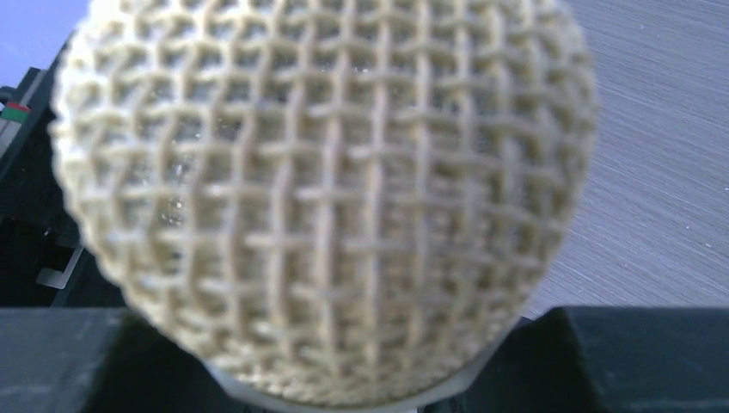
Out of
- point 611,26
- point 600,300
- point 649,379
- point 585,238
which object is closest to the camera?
point 649,379

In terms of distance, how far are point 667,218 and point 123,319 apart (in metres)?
0.446

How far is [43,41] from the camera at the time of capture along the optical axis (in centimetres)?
48.8

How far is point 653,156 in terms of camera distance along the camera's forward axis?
0.378m

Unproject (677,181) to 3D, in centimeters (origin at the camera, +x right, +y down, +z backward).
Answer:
(30.8, -2.6, -36.4)

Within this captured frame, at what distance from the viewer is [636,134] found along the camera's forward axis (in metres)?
0.390

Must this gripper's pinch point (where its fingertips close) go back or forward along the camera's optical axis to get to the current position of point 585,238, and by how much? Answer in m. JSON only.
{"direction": "forward", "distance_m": 0.210}

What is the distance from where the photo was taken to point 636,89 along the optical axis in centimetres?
40.9

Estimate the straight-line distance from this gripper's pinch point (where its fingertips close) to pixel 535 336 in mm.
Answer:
118

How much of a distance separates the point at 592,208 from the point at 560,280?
0.273ft

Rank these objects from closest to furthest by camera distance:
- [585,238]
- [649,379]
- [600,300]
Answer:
[649,379], [600,300], [585,238]

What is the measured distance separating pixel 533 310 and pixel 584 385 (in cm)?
35.2

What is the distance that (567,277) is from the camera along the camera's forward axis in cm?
34.9

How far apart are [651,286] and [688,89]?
0.746 feet

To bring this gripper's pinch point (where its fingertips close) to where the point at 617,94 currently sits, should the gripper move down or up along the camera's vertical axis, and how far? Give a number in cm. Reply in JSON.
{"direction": "up", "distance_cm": 14.3}

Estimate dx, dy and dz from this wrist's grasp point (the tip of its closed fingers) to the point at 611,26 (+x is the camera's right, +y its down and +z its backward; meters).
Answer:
(0.300, -0.236, -0.296)

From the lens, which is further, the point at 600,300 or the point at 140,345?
the point at 600,300

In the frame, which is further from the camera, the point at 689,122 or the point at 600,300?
the point at 689,122

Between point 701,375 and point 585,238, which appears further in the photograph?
point 585,238

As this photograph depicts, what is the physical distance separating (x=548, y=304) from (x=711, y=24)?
383 millimetres

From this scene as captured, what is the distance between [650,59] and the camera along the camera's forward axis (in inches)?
16.54

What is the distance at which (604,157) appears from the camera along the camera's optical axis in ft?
1.269

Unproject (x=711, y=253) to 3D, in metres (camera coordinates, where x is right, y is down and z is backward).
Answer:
(0.315, 0.042, -0.336)

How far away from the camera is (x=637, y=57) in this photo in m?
0.424

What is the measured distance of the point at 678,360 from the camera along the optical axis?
0.104 ft

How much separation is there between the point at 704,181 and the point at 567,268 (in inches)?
6.40

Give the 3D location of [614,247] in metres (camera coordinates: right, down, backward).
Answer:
(0.236, 0.038, -0.352)
